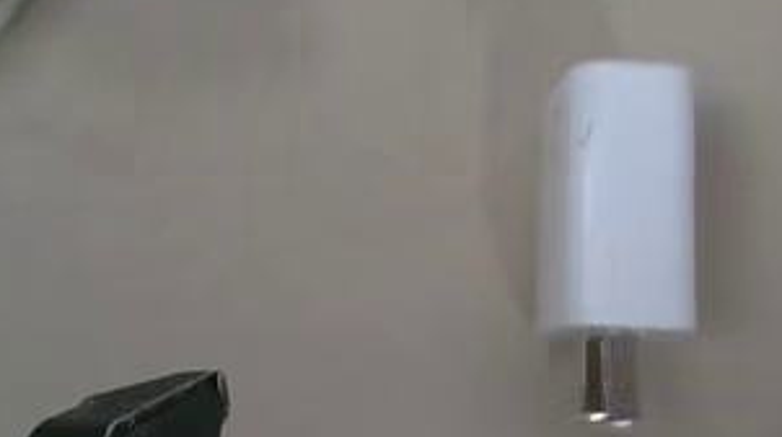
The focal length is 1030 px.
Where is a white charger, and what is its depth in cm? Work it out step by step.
Pixel: (617, 171)
Opposite edges: (617, 60), (617, 425)
Apparent size = 425 - 60 = 365 px
Actual size ≈ 7.0 cm
Depth = focal length × actual size / apparent size = 1030 × 7.0 / 365 = 19.8 cm
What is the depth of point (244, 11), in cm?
20.8
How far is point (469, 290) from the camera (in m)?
0.210
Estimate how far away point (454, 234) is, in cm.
21.1
